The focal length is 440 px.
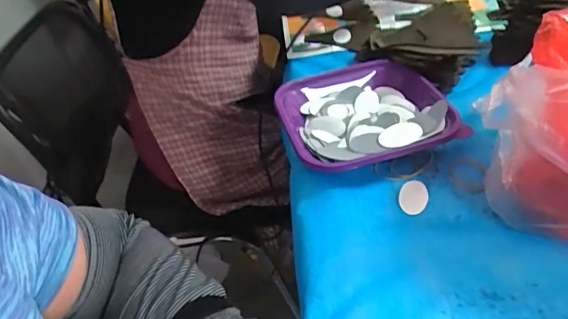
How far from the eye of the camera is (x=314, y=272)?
0.403 metres

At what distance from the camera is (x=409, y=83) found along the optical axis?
1.926 feet

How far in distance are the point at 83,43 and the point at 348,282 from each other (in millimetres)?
936

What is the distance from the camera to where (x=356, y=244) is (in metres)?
0.412

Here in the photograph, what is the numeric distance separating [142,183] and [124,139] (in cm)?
36.0

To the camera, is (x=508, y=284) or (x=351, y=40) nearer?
(x=508, y=284)

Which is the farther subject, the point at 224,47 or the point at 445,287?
the point at 224,47

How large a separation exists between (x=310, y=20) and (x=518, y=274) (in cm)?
54.1

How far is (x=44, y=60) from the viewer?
1.154 meters

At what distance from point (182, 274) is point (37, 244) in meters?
0.116

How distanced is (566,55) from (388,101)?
22.1 cm

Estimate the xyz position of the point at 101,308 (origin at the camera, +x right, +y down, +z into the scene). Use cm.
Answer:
(-14.7, 12.0, 36.1)

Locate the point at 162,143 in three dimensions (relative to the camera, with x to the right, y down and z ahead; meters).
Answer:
(-0.232, -0.031, 0.857)

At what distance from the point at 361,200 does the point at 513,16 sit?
37.9cm

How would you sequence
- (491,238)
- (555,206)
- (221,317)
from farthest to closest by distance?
(491,238) > (555,206) > (221,317)

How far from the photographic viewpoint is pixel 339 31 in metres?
0.769

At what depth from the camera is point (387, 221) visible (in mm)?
433

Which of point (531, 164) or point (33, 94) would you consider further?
point (33, 94)

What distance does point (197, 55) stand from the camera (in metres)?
0.792

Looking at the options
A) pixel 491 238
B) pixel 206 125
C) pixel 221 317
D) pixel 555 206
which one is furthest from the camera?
pixel 206 125

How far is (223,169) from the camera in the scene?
881 mm

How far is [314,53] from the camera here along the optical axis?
0.762 meters

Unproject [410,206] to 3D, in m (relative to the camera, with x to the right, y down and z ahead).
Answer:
(0.128, 0.047, 0.446)
